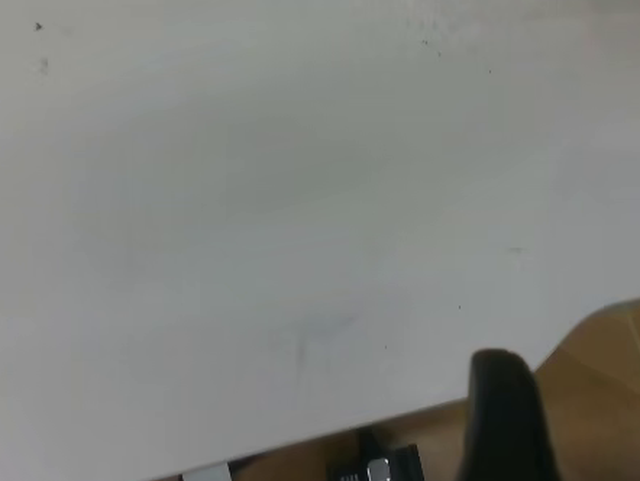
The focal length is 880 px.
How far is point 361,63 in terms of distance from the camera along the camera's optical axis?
1.438 feet

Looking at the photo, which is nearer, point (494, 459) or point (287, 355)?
point (494, 459)

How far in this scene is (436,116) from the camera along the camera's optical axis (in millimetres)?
430

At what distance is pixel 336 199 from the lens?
421mm

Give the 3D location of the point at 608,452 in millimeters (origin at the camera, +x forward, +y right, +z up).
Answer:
(1186, 386, -283)

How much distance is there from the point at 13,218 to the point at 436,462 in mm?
896

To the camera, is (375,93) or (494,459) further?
(375,93)

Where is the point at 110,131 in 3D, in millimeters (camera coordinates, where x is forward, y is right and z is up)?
(433, -101, 53)

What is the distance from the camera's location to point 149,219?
1.384 feet

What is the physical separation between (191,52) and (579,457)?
0.933 metres

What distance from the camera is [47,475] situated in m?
0.396

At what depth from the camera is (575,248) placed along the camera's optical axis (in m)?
0.412

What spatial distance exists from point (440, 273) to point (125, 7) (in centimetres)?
20.6

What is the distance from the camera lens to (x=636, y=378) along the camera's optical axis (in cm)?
120.5

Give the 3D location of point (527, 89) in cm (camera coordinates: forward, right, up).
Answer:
(43.2, 10.2, 7.5)

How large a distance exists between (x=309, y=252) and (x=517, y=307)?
0.100 metres

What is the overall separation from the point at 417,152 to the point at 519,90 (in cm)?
6.0

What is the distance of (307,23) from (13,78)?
5.75 inches

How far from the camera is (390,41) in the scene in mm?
441

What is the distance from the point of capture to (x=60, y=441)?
39.9 centimetres

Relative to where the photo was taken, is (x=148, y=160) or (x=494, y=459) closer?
(x=494, y=459)
